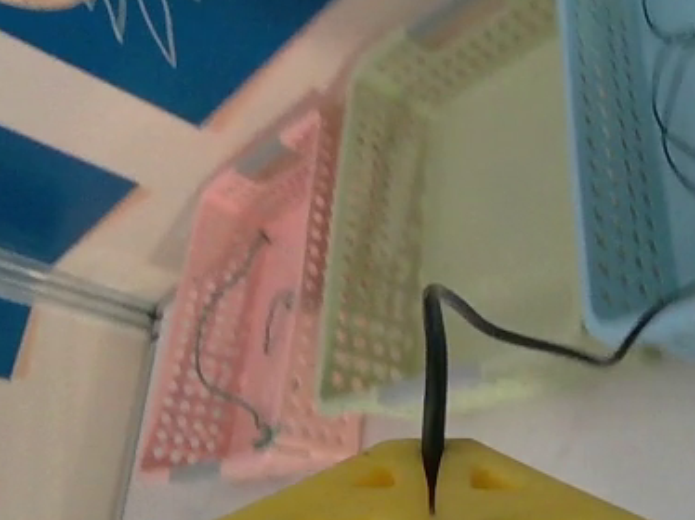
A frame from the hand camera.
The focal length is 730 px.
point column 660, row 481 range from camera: 356 mm
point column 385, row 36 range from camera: 592 mm
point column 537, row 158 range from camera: 500 mm
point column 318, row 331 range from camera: 537 mm
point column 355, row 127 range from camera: 573 mm
